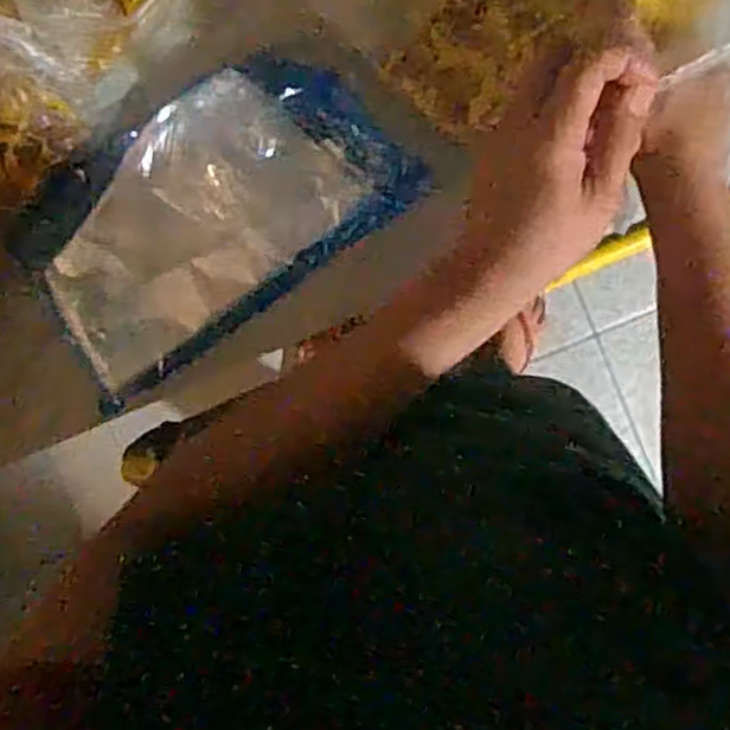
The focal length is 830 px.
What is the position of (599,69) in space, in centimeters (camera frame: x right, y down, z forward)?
(10.6, -13.5, 38.8)

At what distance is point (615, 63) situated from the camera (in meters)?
0.389

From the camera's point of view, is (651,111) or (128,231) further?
(128,231)

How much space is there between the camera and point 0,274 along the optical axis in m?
0.500

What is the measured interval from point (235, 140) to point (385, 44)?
0.347 feet

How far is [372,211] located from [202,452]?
18.1 cm

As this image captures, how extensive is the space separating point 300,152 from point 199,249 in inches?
3.43

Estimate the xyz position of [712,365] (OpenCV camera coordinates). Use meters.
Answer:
(0.166, 0.000, 0.419)

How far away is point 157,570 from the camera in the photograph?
0.424 meters

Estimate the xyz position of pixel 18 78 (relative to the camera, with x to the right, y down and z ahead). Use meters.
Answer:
(-0.197, -0.163, 0.453)

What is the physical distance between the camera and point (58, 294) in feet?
1.693

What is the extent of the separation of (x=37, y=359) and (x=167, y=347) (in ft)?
0.282

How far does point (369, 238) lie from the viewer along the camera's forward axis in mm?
509

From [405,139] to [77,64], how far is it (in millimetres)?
194

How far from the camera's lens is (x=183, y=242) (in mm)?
515

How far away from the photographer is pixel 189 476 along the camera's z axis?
1.415 ft

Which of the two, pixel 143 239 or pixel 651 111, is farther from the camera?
pixel 143 239

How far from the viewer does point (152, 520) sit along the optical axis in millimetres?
423

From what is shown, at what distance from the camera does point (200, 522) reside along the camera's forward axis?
0.434 m

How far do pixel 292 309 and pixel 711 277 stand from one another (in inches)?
9.28

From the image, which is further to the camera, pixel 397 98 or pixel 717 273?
pixel 397 98
